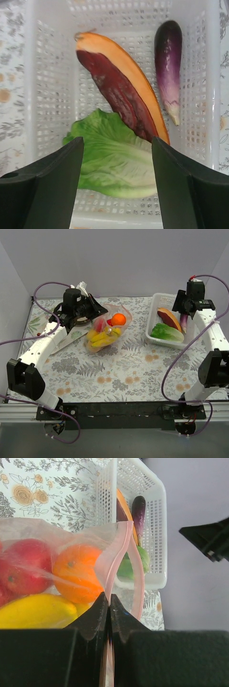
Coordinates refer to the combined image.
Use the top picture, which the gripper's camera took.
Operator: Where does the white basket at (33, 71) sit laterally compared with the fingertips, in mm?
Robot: 122 millimetres left
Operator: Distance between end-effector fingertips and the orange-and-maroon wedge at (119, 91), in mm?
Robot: About 187 millimetres
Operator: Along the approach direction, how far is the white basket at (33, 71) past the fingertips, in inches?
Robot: About 5.4 inches
